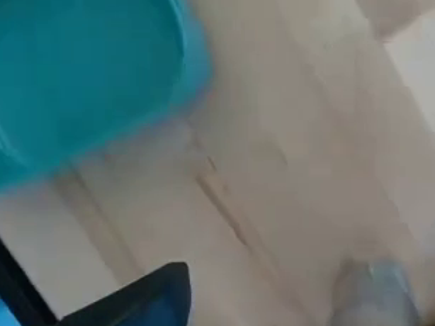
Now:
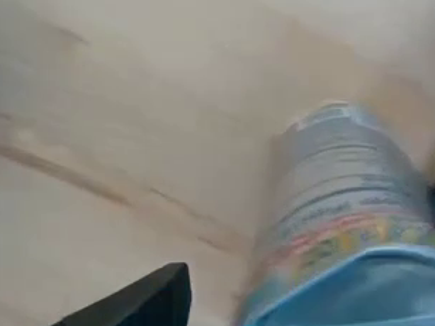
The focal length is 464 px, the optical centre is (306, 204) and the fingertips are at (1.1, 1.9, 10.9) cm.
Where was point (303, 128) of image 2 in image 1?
[372, 273]
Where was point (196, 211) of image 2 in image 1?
[281, 273]
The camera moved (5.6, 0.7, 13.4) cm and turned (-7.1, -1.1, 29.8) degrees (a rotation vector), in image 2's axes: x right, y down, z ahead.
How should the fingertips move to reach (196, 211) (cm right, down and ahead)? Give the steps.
Match in image 1: (281, 273)
Lens distortion: small
Corrected for the turn = (281, 273) rotated by (7.1, 1.1, -29.8) degrees = (312, 219)
Parallax in x = 312 - 196 = 116 px
Pixels from centre = 312 - 306 = 6 px
Depth = (focal length × move right - pixels from centre × move ahead) / parallax = (464 × 5.6 - 6 × 13.4) / 116 = (2598.4 - 80.4) / 116 = 2518 / 116 = 21.7 cm
Right of the camera = (x - centre x) × depth / focal length = (196 - 306) × 21.7 / 464 = -5.1 cm
Down from the camera = (y - centre y) × depth / focal length = (211 - 204) × 21.7 / 464 = 0.3 cm
Offset = (right, down, depth) - fingertips = (-5.1, 0.3, 21.7) - (1.1, 1.9, 10.9) = (-6.2, -1.6, 10.8) cm
Is that point where the fingertips would close? no
